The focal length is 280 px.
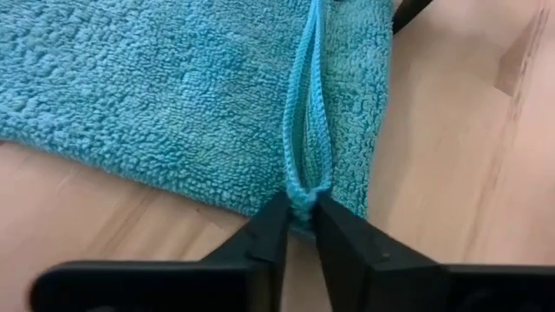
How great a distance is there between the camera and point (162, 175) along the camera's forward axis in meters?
0.102

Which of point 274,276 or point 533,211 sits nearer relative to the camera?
point 274,276

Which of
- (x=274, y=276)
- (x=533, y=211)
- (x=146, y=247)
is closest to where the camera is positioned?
(x=274, y=276)

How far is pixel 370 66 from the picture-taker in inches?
4.98

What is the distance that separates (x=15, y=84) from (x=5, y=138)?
21 millimetres

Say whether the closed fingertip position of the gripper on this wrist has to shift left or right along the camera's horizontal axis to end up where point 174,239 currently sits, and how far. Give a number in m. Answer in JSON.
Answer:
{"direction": "left", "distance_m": 0.048}

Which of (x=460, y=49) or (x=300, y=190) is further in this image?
(x=460, y=49)

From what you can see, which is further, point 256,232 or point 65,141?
point 65,141

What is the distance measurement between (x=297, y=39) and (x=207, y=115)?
0.057m

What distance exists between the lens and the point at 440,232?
0.390 feet

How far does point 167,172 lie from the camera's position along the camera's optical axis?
0.102m

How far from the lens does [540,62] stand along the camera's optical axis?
6.53 inches

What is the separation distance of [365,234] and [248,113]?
6.8cm

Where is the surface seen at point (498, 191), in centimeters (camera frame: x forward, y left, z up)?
(13.1, -10.3, -1.6)

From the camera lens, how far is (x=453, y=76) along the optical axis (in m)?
0.150

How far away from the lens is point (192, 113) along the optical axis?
0.112 meters

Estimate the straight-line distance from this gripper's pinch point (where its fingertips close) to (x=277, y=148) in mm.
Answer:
26

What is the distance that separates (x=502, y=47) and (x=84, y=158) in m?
0.222

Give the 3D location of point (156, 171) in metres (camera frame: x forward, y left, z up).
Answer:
(0.102, 0.045, -0.005)

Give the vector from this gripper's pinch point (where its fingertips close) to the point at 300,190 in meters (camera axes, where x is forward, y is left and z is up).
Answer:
(-0.009, 0.003, 0.008)

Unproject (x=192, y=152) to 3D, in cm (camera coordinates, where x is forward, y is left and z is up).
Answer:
(10.7, 3.3, 0.2)

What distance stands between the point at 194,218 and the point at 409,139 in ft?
0.333

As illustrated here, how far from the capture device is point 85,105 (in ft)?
0.347

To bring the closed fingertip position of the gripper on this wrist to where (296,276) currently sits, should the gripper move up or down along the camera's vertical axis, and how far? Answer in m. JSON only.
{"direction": "down", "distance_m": 0.024}

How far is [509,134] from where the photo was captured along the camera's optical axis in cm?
14.3

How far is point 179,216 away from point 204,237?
0.039 feet

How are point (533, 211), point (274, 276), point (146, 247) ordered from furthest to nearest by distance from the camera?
1. point (533, 211)
2. point (146, 247)
3. point (274, 276)
